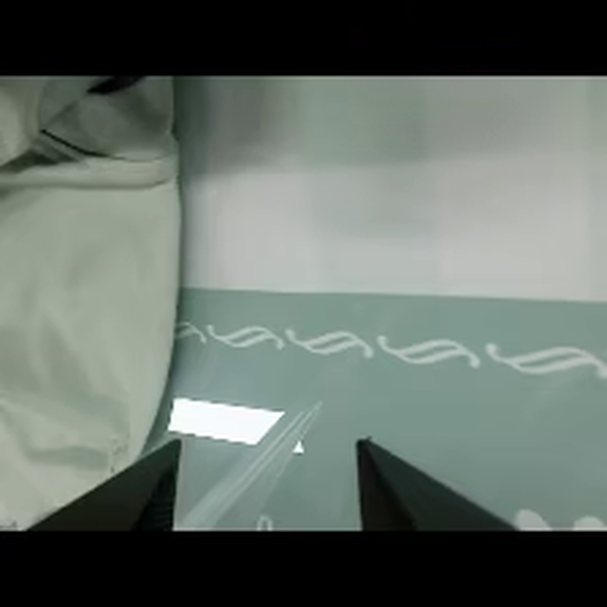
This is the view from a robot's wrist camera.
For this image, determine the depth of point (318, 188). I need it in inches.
8.1 inches
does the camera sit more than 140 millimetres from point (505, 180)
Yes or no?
yes
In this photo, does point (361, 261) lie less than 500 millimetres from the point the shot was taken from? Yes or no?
yes
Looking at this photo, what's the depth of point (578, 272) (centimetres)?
17.9 centimetres
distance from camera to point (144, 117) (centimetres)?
22.6 centimetres
